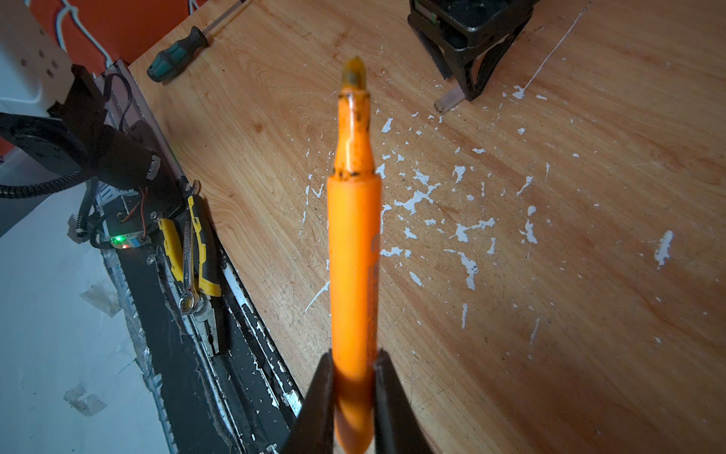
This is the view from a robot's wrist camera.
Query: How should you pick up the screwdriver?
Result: Grip it by its thick handle and keep the metal shaft pointed away from people and cables.
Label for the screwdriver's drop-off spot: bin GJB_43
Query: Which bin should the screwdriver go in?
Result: Bin GJB_43
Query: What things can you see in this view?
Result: I can see an orange pen-like object, a screwdriver, pliers, a wrench, some cables, a white and black device, and a worn wooden surface.
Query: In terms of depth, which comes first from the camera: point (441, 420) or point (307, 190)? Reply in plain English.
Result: Point (441, 420) is nearer.
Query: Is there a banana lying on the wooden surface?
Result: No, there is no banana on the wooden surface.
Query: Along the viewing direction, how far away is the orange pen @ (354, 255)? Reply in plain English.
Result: Somewhere near 64 millimetres.
